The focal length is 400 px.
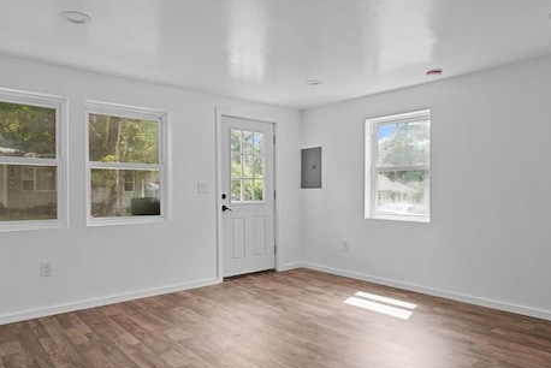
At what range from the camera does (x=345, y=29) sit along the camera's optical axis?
3.05 meters

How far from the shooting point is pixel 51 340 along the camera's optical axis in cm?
288

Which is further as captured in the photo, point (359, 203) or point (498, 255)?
point (359, 203)

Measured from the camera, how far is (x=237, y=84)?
4.44m

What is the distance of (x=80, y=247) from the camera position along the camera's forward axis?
3.70 m

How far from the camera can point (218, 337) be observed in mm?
3068

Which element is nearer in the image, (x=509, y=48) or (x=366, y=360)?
(x=366, y=360)

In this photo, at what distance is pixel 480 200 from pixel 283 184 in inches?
98.4

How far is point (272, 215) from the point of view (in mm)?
5618

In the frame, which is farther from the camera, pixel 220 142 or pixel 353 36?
pixel 220 142

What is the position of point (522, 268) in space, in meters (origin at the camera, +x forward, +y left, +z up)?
(3.87, -2.29, -0.80)

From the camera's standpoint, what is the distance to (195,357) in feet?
8.78

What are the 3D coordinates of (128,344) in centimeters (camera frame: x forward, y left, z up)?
(287, 113, -123)

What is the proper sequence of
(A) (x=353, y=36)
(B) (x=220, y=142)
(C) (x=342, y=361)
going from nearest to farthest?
(C) (x=342, y=361) → (A) (x=353, y=36) → (B) (x=220, y=142)

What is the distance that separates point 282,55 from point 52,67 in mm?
2139

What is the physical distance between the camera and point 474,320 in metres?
3.64

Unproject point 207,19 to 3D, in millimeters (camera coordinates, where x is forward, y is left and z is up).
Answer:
(2774, 479, 1133)

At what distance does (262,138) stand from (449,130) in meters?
2.31

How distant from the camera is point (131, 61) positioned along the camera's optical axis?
3.58 m

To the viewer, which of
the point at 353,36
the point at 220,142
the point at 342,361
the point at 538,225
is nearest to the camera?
the point at 342,361

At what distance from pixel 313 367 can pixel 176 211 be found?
252 centimetres

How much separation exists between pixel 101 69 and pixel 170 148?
1.09 m

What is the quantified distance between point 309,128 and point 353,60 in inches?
84.5
